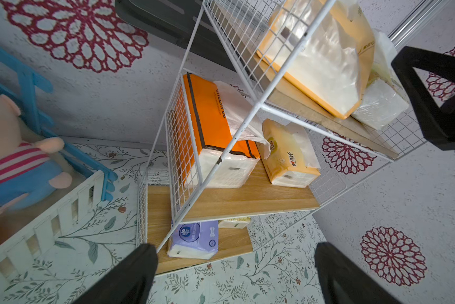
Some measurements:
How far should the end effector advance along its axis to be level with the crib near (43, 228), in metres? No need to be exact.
About 0.12 m
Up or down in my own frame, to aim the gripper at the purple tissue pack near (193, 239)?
Down
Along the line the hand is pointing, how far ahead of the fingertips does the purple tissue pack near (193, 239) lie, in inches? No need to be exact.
About 8 in
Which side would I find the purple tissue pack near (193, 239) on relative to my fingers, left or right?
Left
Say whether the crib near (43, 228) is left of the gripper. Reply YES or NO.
YES
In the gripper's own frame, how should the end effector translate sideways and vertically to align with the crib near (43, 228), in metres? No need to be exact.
0.29 m left / 0.12 m down
